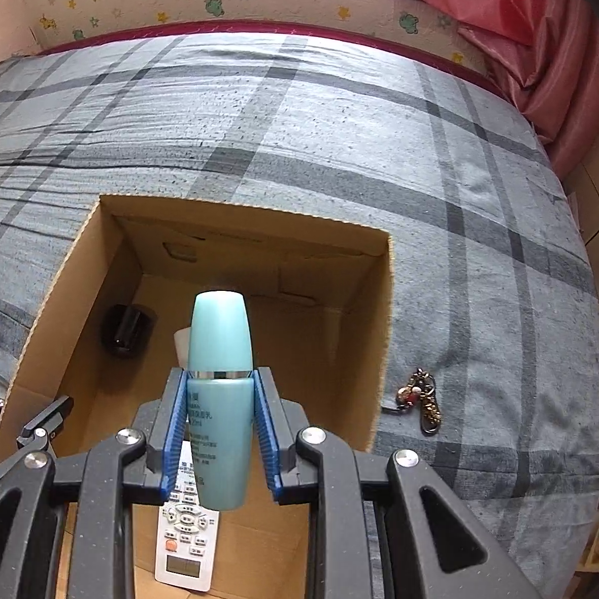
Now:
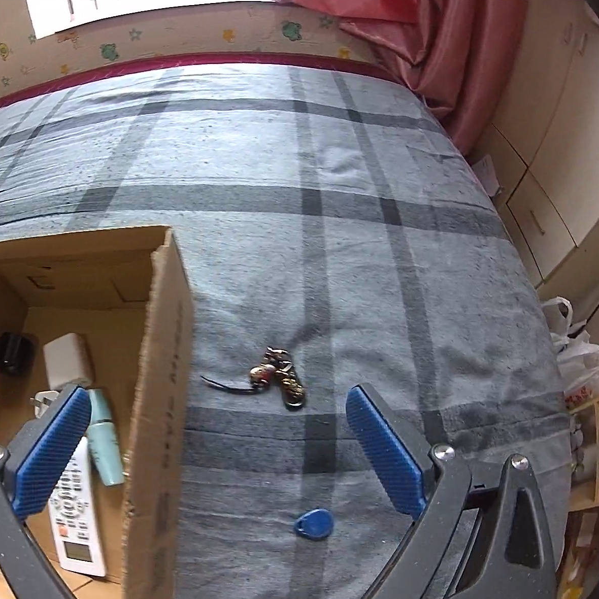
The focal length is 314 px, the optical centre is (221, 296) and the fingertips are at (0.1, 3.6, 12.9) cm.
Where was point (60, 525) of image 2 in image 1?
[169, 539]
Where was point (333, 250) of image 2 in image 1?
[473, 275]
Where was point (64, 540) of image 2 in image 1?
[169, 554]
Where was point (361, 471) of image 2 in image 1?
[468, 501]
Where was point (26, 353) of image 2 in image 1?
[141, 331]
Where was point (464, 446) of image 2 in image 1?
[538, 489]
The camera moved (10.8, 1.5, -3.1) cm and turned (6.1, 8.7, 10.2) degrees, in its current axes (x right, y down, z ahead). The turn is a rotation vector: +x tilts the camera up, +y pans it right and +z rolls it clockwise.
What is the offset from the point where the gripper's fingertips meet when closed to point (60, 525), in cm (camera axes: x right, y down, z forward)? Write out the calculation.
Same point in image 1: (169, 539)
Lens distortion: too large to triangulate
Depth by eye: about 18.9 cm
Right of the camera: about -13.8 cm
Down from the camera: about 19.7 cm
From the fingertips = (right, down, depth) - fingertips = (-13.8, 19.7, 18.9) - (0.1, 3.6, 12.9) = (-13.9, 16.1, 6.0) cm
Between the fingers? no
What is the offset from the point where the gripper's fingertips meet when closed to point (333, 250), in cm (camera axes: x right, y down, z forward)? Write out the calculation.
Same point in image 1: (473, 275)
Lens distortion: too large to triangulate
Depth by eye: about 34.7 cm
Right of the camera: about 13.1 cm
Down from the camera: about -5.4 cm
From the fingertips = (right, down, depth) - fingertips = (13.1, -5.4, 34.7) - (0.1, 3.6, 12.9) = (13.0, -9.0, 21.8) cm
Between the fingers? no
